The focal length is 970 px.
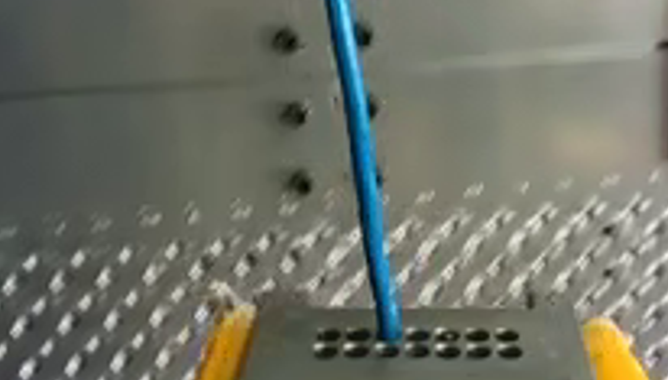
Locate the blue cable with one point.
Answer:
(335, 30)

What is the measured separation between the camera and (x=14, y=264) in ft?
1.421

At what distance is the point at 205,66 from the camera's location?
40.5 cm

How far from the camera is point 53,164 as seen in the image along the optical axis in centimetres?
42.0

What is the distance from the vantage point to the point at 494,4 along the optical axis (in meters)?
0.394

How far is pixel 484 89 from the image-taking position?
1.326ft

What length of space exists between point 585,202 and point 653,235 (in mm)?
35

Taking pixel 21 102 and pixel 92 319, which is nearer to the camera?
pixel 21 102

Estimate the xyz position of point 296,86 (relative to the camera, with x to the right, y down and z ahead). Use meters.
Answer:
(-0.015, -0.043, 0.406)

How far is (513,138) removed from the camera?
0.410m

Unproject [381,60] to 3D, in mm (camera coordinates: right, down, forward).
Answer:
(19, -53, 402)

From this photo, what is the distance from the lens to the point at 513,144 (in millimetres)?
411

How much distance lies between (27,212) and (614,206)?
9.90 inches

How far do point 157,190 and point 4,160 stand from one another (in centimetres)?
6.3

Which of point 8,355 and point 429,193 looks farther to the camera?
point 8,355

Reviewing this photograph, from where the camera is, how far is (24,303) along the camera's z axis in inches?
17.23

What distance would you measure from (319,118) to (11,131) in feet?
0.417
